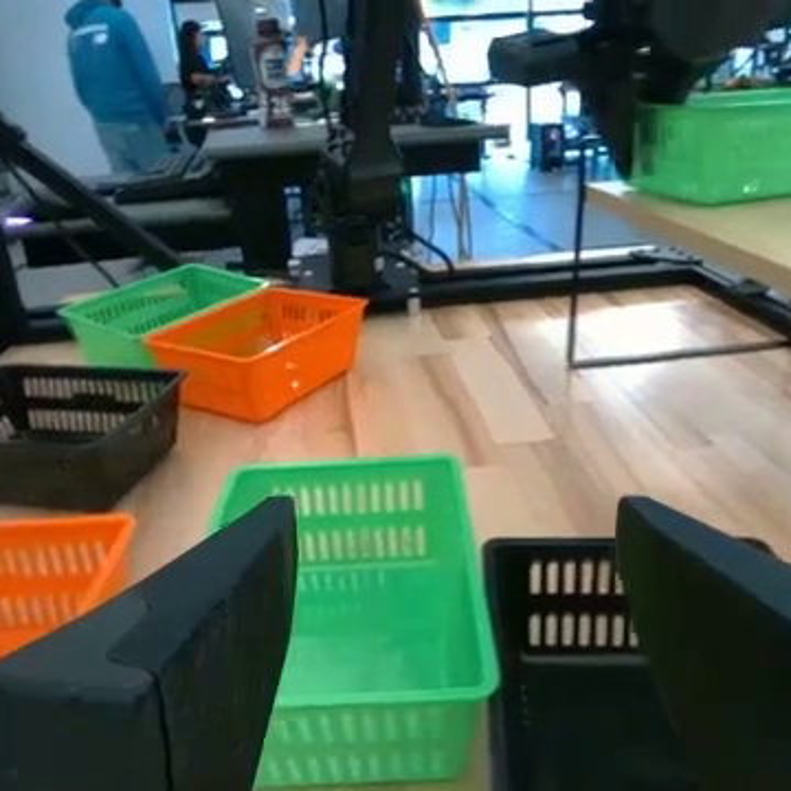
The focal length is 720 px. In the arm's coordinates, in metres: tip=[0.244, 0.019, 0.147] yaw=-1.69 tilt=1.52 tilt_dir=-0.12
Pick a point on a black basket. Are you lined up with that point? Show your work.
Black basket: pixel (570, 605)
Going straight down, the gripper lands: below the picture
Offset right in the picture ≈ 0.052 m
Offset up in the picture ≈ 0.139 m
Picture right, in the arm's axes = (cos(yaw), sin(yaw)) = (cos(-1.69), sin(-1.69)) = (-0.119, -0.993)
Picture up, in the arm's axes = (-sin(yaw), cos(yaw)) = (0.993, -0.119)
Move = offset right · picture right + offset up · picture up = 0.052 · (-0.119, -0.993) + 0.139 · (0.993, -0.119) = (0.132, -0.068) m
Goal = tip + move = (0.244, 0.019) + (0.132, -0.068) = (0.376, -0.049) m
Length of the move = √(0.132² + (-0.068)²) = 0.148 m
Lined up (within 0.02 m)? 0.148 ≥ 0.02, so no
